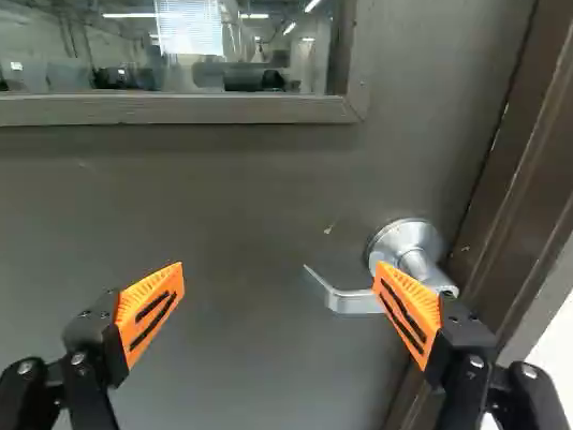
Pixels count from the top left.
what depth is the surface at [150, 335] at
(A) 284 millimeters
(B) 38 millimeters
(C) 74 millimeters
(D) 145 millimeters
Answer: D
Need the camera-distance difference: the surface at [54, 290] minus the surface at [108, 310].
(A) 74 millimeters
(B) 149 millimeters
Answer: B
What is the distance between the camera and the closed door seen at [243, 194]?
(A) 1172 millimeters
(B) 533 millimeters
(C) 242 millimeters
(D) 2578 millimeters
Answer: C
Of the two, the surface at [115, 43] and the surface at [426, 276], which is closest to the camera?
(A) the surface at [426, 276]
(B) the surface at [115, 43]
Answer: B
Guess how far the door handle seen at [351, 299] is from the lens.
(A) 232 millimeters
(B) 384 millimeters
Answer: A
Give me the depth of the surface at [191, 157].
(A) 464 millimeters
(B) 977 millimeters
(C) 2060 millimeters
(D) 220 millimeters
Answer: D
Looking at this photo, what's the depth of the surface at [343, 52]?
(A) 933 millimeters
(B) 559 millimeters
(C) 335 millimeters
(D) 201 millimeters
Answer: D
